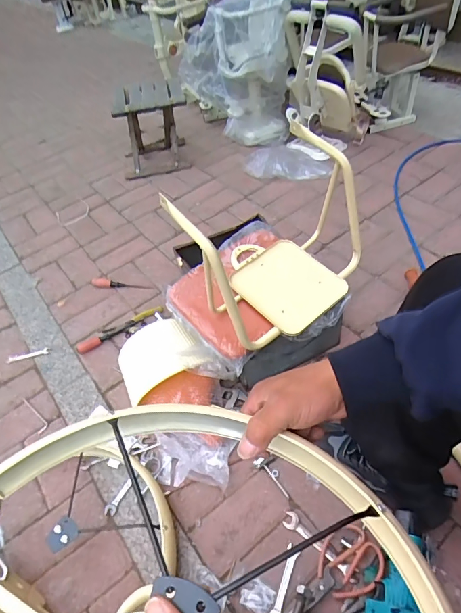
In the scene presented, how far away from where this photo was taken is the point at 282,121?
63.11 inches

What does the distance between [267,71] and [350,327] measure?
96.6 cm

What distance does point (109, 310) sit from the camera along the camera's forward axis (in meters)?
1.146

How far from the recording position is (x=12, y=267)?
1.286m

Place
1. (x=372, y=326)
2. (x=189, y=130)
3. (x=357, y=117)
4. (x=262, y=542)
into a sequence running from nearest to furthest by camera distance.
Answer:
(x=262, y=542) → (x=372, y=326) → (x=357, y=117) → (x=189, y=130)

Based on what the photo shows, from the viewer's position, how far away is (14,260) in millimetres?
1305

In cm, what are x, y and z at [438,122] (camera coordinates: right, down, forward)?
(81.7, -72.1, 154.4)

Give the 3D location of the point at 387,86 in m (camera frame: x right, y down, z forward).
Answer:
(0.641, -0.898, 1.609)

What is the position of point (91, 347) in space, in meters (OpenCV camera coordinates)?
(-0.374, 0.111, 1.051)

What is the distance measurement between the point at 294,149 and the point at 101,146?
84.5 cm

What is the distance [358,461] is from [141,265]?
2.810 feet

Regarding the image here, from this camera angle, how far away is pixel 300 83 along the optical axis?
1335 millimetres

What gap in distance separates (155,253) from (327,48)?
3.508ft

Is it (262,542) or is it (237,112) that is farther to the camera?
(237,112)

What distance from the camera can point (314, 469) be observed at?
39.5 cm

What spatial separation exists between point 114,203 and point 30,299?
1.647ft

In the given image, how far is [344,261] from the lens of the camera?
124.3 centimetres

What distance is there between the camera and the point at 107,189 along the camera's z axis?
1.542m

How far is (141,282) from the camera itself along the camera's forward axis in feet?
4.019

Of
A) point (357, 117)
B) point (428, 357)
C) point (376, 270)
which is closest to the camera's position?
point (428, 357)

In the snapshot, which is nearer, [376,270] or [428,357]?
[428,357]

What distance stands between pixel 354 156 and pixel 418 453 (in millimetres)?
1207

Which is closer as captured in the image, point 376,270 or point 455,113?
point 376,270
